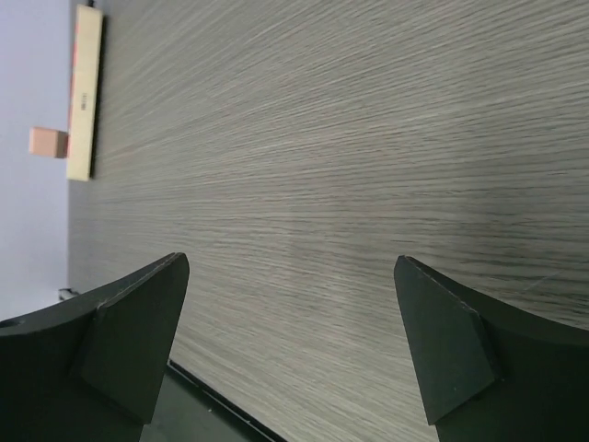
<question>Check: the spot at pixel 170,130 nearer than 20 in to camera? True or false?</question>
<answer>true</answer>
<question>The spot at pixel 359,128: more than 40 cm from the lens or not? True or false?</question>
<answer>false</answer>
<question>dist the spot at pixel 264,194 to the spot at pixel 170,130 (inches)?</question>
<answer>Estimated: 6.4 in.</answer>
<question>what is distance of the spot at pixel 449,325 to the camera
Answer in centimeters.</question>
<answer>It's roughly 9.7 cm from the lens.</answer>
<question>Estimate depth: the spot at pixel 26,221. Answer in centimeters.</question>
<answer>69.4 cm or so.</answer>
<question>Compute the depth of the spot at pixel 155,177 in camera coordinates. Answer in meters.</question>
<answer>Roughly 0.385 m from the viewpoint.</answer>
